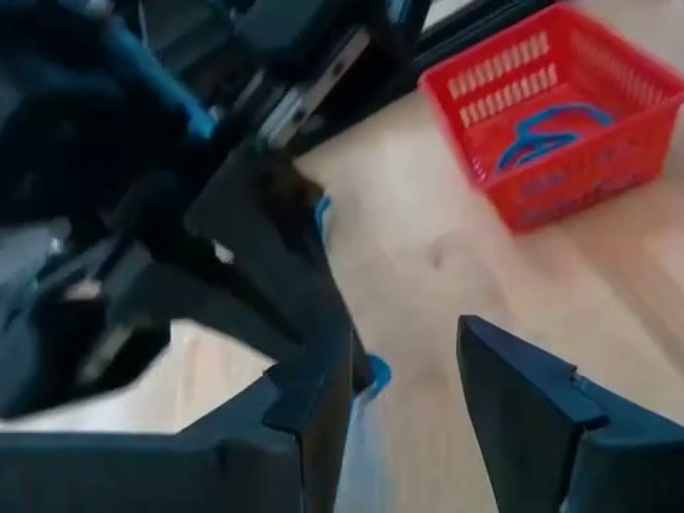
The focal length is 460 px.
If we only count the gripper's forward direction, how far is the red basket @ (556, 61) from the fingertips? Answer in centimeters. 27.2 cm.
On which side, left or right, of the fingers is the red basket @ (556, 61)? Right.
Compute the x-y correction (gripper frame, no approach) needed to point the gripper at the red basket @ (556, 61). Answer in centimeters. 12.7 cm to the right, 7.8 cm up.
